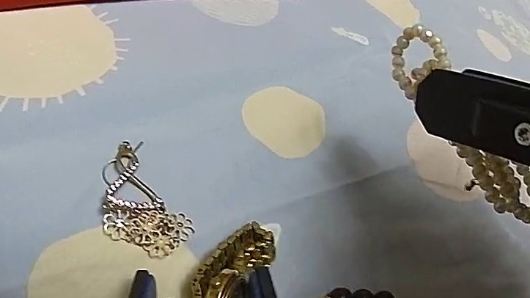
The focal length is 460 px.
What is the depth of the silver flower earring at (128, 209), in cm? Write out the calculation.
True size ~ 2.0 cm
Edges: (103, 226), (156, 191)
Size in the image = sqrt((156 - 103)**2 + (226 - 191)**2) = 64 px
Distance from the camera = focal length * true size / size in the image = 460 * 2.0 / 64 = 14.4 cm
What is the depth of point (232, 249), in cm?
13.4
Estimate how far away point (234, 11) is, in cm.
20.4
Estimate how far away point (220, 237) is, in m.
0.141
